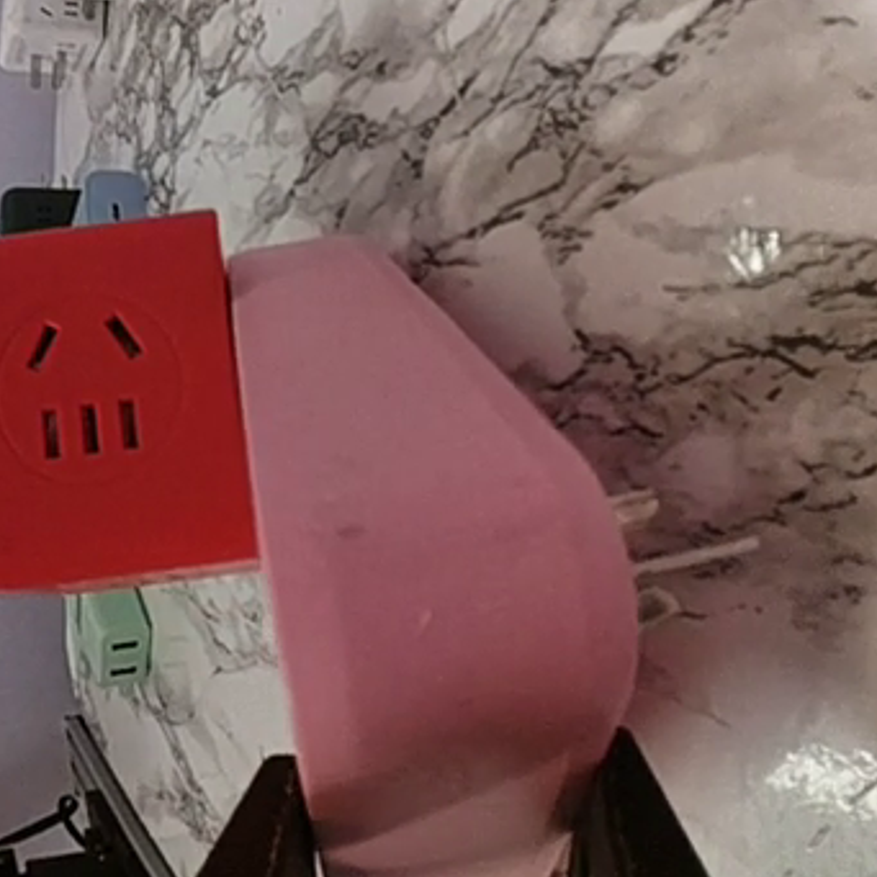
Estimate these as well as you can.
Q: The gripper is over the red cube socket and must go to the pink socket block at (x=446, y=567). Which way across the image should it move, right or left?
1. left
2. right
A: 2
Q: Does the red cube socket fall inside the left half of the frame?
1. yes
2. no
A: 1
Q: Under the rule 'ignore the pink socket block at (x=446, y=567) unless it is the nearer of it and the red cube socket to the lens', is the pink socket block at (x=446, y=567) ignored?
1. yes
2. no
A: 2
